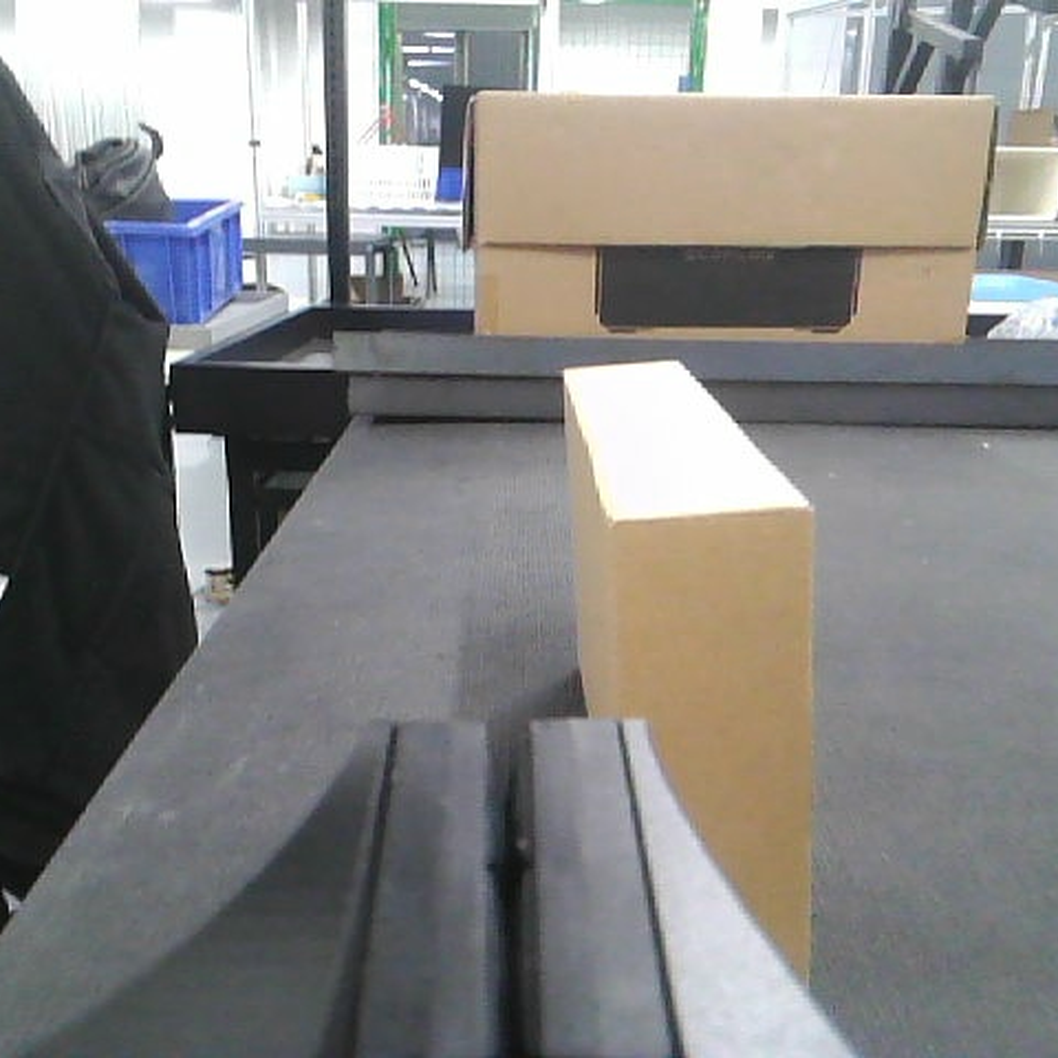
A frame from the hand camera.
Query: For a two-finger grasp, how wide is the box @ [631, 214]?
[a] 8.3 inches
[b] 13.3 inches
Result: a
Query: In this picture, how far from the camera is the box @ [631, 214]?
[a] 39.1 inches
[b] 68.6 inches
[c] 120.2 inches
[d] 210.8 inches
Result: a
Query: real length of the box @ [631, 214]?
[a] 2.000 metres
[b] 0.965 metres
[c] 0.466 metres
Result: c
